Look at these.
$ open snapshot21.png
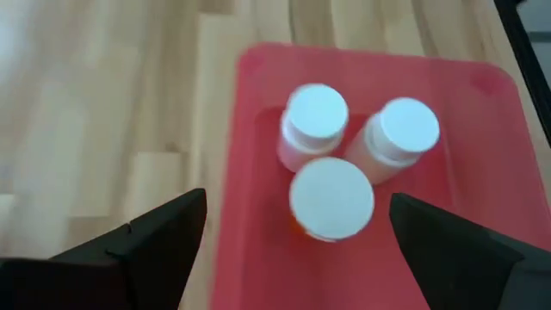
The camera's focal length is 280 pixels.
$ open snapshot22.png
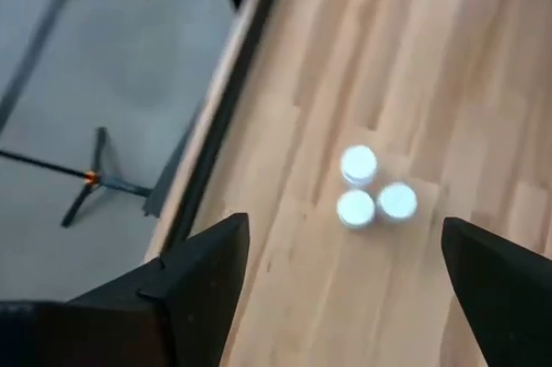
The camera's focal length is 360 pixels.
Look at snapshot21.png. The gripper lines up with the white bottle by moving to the right.
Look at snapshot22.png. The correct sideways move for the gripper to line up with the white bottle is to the right.
